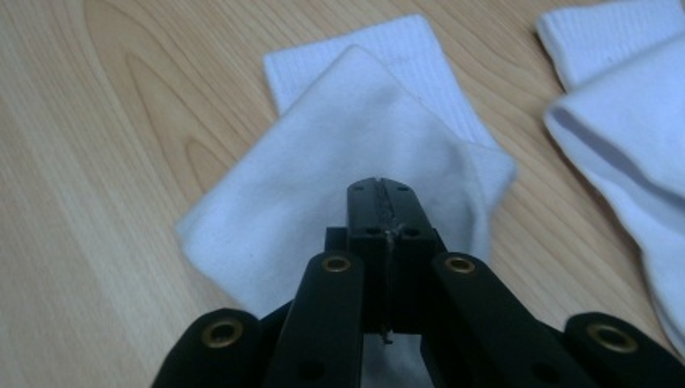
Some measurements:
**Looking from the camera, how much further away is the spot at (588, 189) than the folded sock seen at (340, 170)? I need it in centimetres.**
Approx. 2.4 centimeters

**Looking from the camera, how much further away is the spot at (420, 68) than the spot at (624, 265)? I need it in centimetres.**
Approx. 2.5 centimeters

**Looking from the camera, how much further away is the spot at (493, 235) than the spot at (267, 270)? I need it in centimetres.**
Approx. 2.7 centimeters

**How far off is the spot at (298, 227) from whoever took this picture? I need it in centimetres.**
Approx. 9.6 centimeters

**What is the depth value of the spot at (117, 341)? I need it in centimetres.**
Approx. 10.1 centimeters

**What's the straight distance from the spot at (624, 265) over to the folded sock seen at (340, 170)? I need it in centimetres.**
Approx. 10.4 centimeters

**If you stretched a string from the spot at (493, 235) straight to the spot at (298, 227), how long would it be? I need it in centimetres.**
Approx. 6.7 centimeters

